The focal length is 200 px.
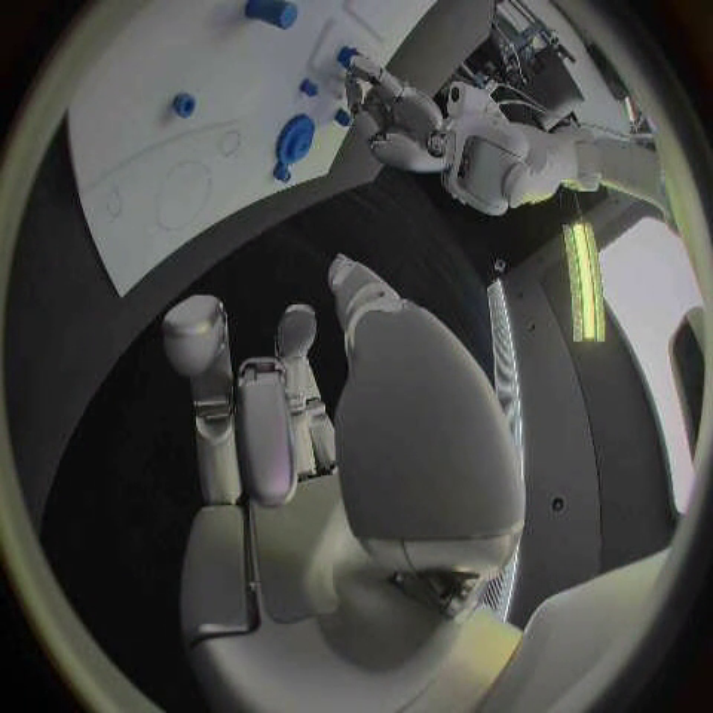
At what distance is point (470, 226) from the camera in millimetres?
2114

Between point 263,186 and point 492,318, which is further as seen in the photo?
point 492,318

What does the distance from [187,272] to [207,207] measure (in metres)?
0.09

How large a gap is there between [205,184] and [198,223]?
0.136 feet

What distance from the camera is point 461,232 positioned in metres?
2.21

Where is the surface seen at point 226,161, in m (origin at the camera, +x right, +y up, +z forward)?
(-0.129, 0.163, 0.147)

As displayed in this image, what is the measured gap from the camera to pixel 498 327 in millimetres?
1878

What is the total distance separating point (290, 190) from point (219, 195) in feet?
0.58

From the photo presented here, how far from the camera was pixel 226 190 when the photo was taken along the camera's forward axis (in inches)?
7.00

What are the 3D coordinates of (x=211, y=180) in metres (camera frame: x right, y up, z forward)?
(-0.145, 0.147, 0.149)

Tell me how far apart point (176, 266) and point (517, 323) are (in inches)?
97.13

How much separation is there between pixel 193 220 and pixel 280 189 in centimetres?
15.4

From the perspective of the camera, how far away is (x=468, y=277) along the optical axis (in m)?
2.07

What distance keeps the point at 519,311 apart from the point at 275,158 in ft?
8.08

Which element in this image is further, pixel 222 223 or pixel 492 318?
pixel 492 318

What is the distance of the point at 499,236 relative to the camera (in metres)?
1.99

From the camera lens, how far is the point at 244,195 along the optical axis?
0.692 ft

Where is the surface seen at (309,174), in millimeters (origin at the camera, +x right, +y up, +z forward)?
(-75, 268, 309)

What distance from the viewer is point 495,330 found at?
1.90 metres

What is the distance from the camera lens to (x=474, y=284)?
6.960 feet
